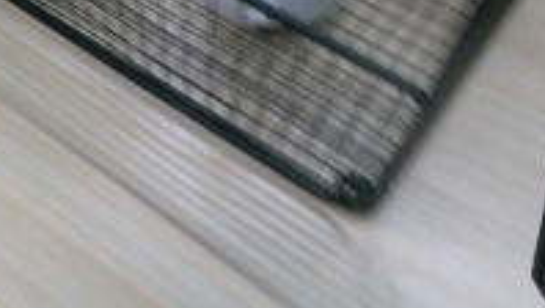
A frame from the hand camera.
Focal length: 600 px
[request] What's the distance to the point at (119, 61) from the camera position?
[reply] 309 mm
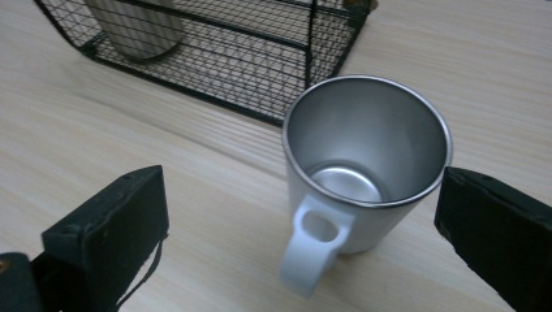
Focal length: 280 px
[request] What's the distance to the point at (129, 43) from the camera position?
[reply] 318 mm
